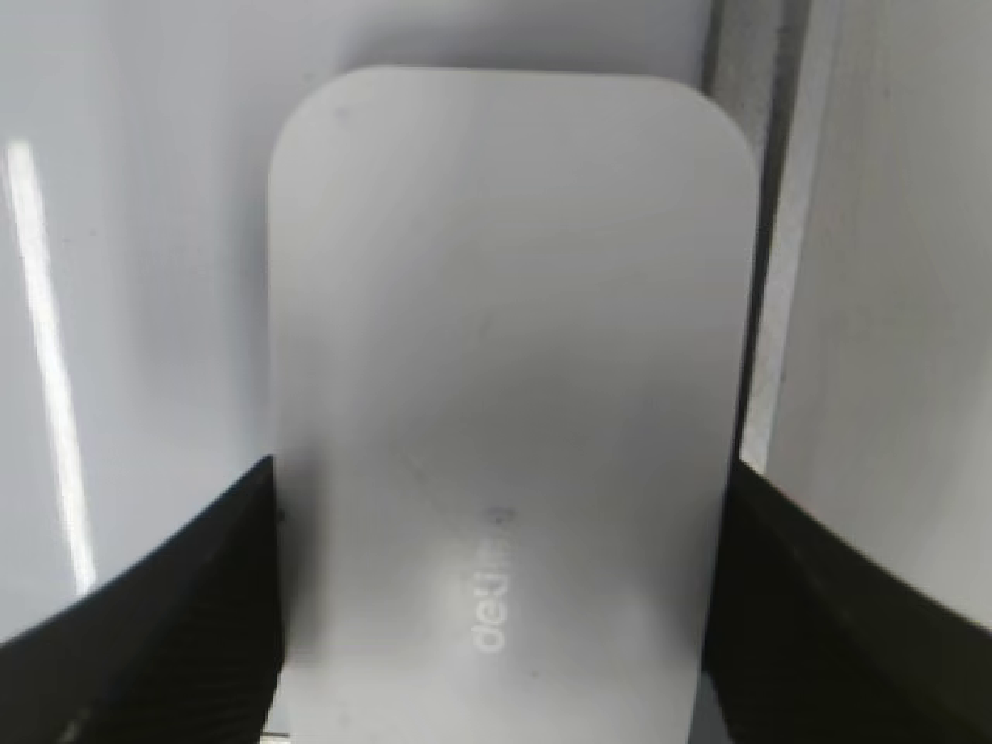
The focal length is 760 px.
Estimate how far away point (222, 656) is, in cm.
8.4
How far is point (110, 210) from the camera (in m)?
0.134
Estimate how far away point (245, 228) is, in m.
0.134
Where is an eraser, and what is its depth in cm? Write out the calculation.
Location: (504, 388)
Opposite edges: (275, 406), (735, 406)
Size in the image = 735 - 275 = 460 px
True size: about 5.9 cm
Distance = focal length * true size / size in the image = 760 * 5.9 / 460 = 9.7 cm
